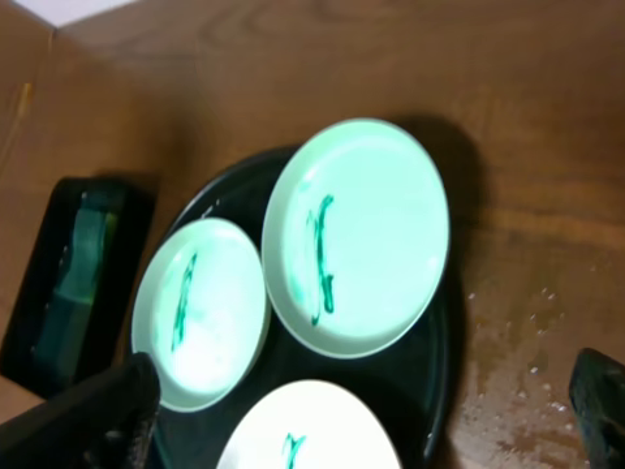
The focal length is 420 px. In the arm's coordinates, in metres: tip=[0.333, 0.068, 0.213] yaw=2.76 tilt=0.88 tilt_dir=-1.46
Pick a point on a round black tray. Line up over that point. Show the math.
Round black tray: at (400, 378)
Where the gripper would land: (521, 378)
Gap right in the image ≈ -0.084 m
Gap up in the image ≈ -0.002 m
Image right, in the arm's axes = (cos(yaw), sin(yaw)) = (cos(2.76), sin(2.76)) = (-0.928, 0.372)
Image up, in the arm's axes = (-sin(yaw), cos(yaw)) = (-0.372, -0.928)
Move = gap right * image right + gap up * image up = -0.084 * (-0.928, 0.372) + (-0.002) * (-0.372, -0.928) = (0.079, -0.029) m
Goal = tip + move = (0.333, 0.068) + (0.079, -0.029) = (0.412, 0.039) m
Distance to move = sqrt(0.079^2 + (-0.029)^2) = 0.084 m
Lined up before moving (within 0.02 m)? 0.084 >= 0.02, so no
